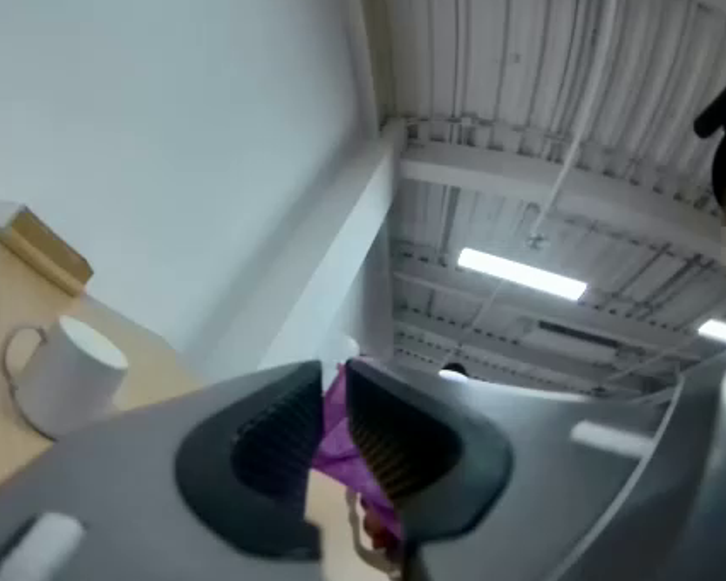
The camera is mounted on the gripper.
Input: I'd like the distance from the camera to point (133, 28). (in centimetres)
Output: 25.6cm from the camera.
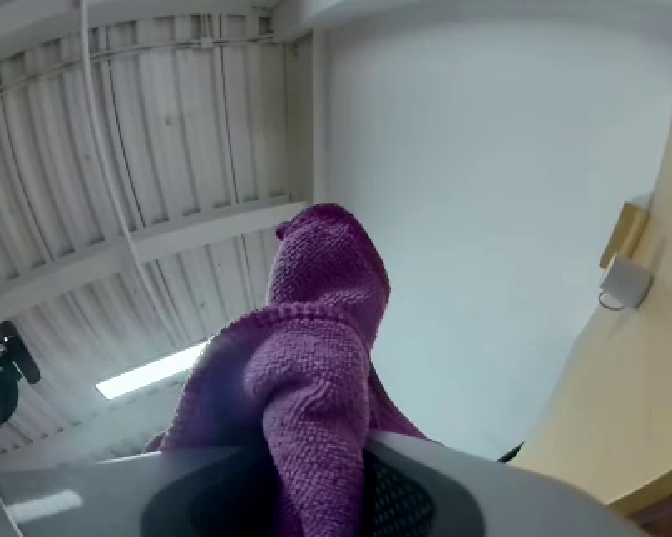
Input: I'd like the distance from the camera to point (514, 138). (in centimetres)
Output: 78.5cm from the camera.
